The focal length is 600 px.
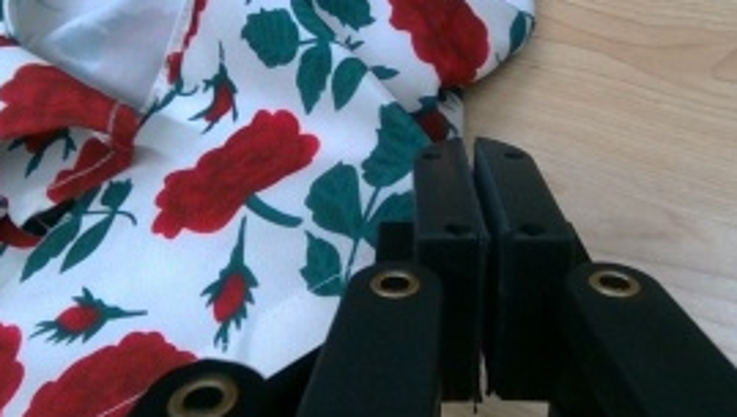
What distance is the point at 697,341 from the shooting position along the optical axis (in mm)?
60

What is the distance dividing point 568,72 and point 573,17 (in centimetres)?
2.4

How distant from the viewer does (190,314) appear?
5.84 inches

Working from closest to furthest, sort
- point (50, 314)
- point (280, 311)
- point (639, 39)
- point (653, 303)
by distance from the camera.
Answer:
1. point (653, 303)
2. point (280, 311)
3. point (50, 314)
4. point (639, 39)

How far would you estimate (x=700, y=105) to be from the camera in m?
0.169

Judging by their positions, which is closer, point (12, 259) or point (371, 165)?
point (371, 165)

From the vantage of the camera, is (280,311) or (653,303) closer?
(653,303)

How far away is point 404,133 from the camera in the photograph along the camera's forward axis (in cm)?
15.4

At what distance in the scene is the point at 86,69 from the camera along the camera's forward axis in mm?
180

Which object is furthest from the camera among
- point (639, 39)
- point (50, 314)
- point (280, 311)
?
point (639, 39)

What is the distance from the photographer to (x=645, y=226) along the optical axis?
15.6 centimetres

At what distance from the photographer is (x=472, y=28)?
0.173 metres

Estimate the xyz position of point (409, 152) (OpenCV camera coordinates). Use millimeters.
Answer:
(11, -14, 151)

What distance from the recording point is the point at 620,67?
18.0cm

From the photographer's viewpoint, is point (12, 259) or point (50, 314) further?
point (12, 259)

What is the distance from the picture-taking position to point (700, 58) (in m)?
0.175

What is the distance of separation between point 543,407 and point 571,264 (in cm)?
7.9

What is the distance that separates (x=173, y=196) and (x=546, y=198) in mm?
114

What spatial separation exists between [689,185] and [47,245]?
179 mm

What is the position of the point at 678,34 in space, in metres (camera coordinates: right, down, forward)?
(0.099, -0.056, 0.181)

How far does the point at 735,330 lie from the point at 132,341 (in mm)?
145

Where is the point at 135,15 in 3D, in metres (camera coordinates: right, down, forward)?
(-0.069, -0.058, 0.177)

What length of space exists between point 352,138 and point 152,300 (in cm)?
6.6
